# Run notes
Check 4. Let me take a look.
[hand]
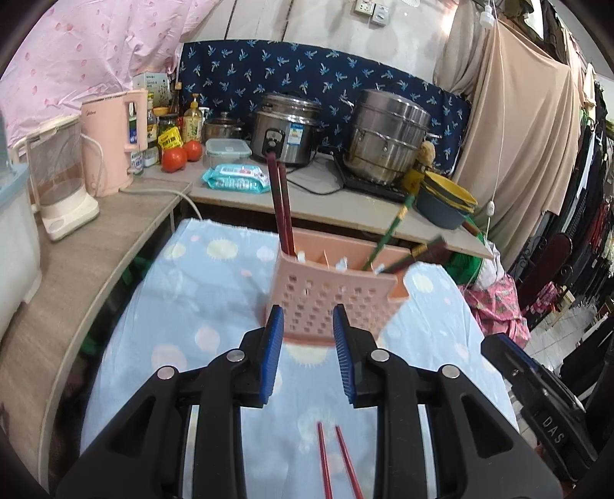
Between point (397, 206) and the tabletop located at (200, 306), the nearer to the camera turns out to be the tabletop located at (200, 306).
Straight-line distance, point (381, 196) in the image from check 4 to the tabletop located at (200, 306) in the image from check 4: 27.5 inches.
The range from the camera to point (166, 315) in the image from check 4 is 11.1 inches.
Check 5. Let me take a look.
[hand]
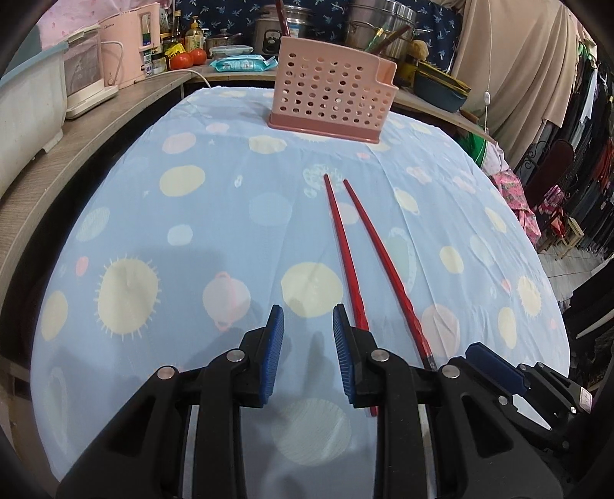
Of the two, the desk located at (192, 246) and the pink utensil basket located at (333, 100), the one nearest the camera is the desk.
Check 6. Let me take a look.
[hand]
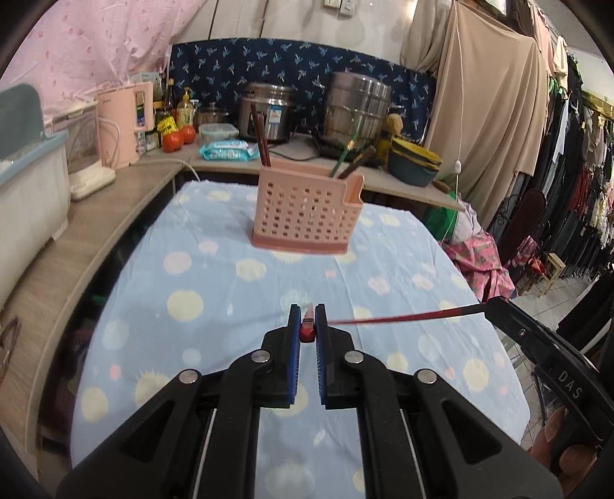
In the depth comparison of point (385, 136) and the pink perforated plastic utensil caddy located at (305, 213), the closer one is the pink perforated plastic utensil caddy located at (305, 213).
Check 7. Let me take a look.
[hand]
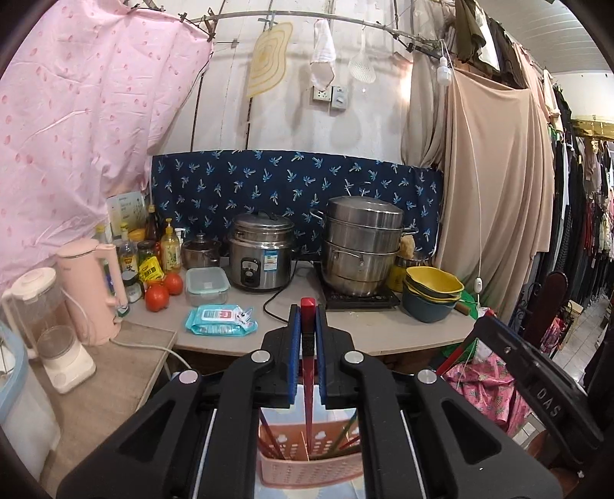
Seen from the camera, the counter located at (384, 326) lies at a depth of 28.0 inches.
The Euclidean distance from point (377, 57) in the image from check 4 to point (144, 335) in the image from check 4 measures 52.8 inches.
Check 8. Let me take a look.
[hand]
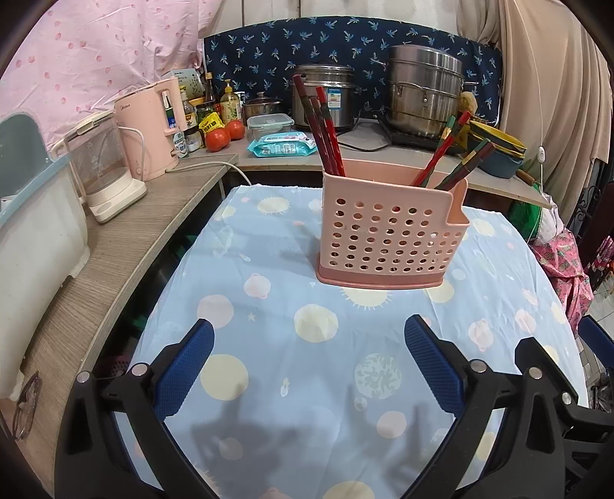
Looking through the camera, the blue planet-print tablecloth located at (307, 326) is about 9.9 inches away.
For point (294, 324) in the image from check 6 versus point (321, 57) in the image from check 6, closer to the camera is point (294, 324) in the image from check 6.
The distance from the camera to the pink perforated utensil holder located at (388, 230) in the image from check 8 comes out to 9.6 inches.
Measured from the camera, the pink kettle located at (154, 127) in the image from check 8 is 16.7 inches away.
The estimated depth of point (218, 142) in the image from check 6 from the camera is 27.4 inches.
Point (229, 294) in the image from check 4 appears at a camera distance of 13.7 inches.
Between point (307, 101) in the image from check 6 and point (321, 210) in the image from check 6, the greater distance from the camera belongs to point (307, 101) in the image from check 6.
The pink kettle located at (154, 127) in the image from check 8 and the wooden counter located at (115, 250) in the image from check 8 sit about 13.0 inches from each other.
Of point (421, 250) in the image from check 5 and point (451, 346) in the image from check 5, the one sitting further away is point (421, 250) in the image from check 5.
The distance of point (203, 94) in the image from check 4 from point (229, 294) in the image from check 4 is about 40.4 inches.
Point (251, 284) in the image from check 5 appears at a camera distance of 6.5 inches.
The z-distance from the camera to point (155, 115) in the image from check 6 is 29.2 inches.
